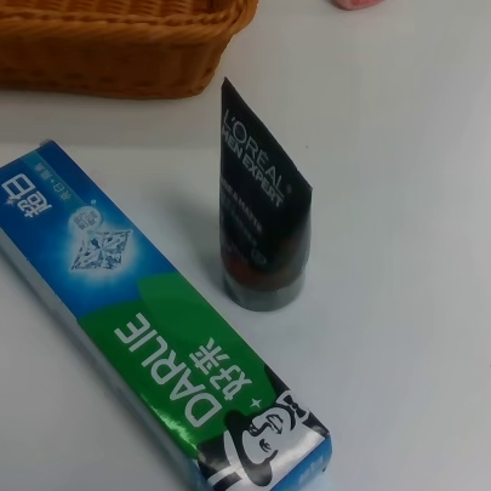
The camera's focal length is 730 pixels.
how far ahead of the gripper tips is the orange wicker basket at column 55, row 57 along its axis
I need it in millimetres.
366 mm
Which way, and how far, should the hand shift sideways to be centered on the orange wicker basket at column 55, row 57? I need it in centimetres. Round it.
13 cm left
